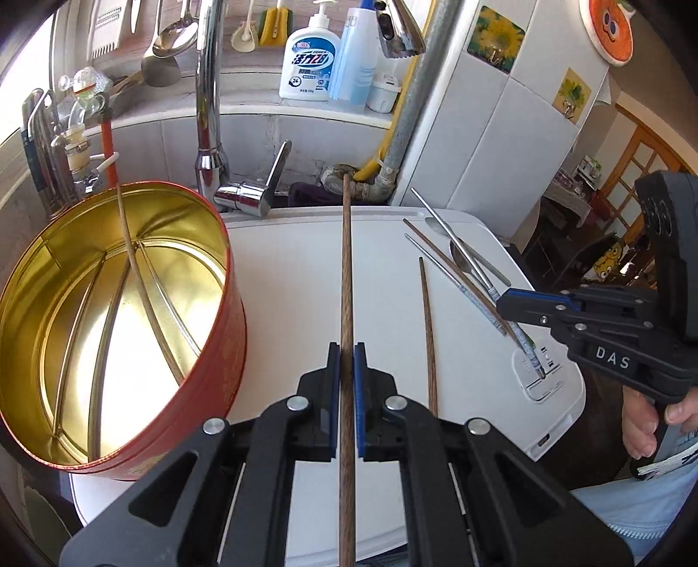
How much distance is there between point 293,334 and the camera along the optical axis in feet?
0.752

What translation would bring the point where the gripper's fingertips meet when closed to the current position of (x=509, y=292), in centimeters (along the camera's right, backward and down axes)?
(11.4, -3.2, -3.0)

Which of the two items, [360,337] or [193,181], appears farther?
[193,181]

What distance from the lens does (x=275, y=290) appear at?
10.03 inches

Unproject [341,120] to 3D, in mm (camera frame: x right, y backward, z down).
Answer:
(-7, -354, -254)

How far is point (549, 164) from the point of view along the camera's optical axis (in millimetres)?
347

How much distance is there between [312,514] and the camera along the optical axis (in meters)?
0.136

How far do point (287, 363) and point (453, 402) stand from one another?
0.151m

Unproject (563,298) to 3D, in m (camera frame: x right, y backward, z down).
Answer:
(0.144, -0.134, 0.009)

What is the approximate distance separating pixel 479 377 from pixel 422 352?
0.068 metres

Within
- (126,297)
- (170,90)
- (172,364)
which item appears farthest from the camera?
(170,90)

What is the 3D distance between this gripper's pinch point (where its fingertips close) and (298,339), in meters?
0.105

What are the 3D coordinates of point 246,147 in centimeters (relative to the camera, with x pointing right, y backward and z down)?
(-16.0, -36.7, -22.2)

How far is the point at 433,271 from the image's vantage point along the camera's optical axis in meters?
0.315

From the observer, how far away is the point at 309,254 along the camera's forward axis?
295 mm

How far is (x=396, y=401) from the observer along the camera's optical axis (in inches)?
3.07

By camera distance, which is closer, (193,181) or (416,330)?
(416,330)

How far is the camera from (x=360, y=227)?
34.2 centimetres

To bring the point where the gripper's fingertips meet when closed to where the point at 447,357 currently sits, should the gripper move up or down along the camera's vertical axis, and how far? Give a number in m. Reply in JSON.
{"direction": "down", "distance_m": 0.036}

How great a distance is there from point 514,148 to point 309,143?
1.111 feet

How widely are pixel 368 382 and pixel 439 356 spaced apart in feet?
0.575

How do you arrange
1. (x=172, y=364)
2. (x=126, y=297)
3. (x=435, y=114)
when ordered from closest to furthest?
(x=172, y=364) → (x=126, y=297) → (x=435, y=114)

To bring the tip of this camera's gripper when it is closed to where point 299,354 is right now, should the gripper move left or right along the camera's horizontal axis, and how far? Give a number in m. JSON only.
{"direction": "left", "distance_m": 0.039}

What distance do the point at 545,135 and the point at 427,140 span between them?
0.741 ft

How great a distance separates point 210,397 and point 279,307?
12.3 centimetres

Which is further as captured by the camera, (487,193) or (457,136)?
(487,193)

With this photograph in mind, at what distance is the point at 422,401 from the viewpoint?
20.9cm
